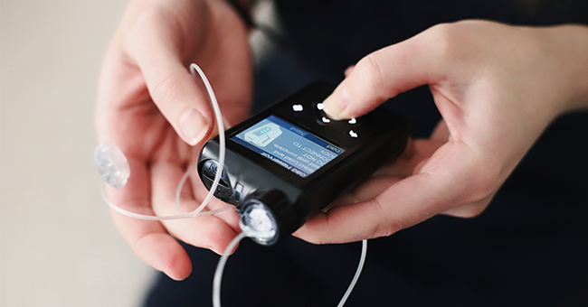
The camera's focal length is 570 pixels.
Give the depth of the blue lcd display relative to the camera.
Answer:
0.234 metres
In terms of distance from the camera, does the point at (412, 10) exceed the point at (491, 56)?
Answer:
Yes
Is the insulin pump located more distant from the camera compared to the point at (544, 46)?
Answer:
No
Checking: how far is the point at (444, 65) from my camera right now?
Answer:
0.236 metres
